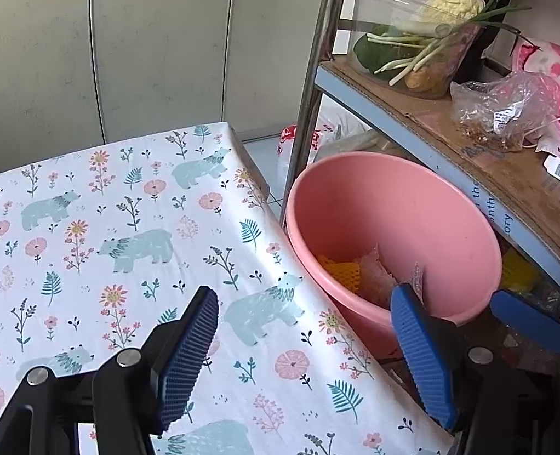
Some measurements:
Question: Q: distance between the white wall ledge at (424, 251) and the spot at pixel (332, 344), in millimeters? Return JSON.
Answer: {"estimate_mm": null}

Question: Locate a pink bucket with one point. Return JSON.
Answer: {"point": [420, 211]}

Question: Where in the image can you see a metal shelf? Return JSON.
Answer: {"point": [502, 173]}

